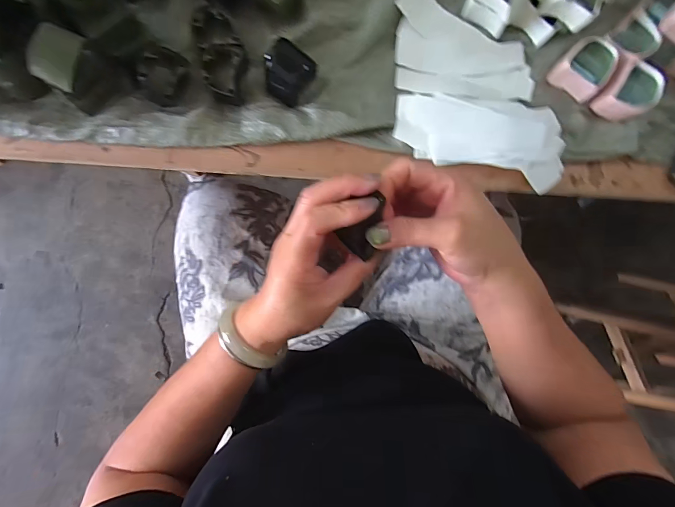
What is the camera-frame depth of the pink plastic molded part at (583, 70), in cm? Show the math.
Opposite edges: (609, 41), (565, 92)
Actual size parallel to the image plane ≈ 7.0 cm
Size in pixels = √((609 − 565)² + (92 − 41)²) = 67 px
Focal length ≈ 340 px
Distance from the camera = focal length × actual size ÷ size in pixels = 340 × 7.0 ÷ 67 = 35.5 cm
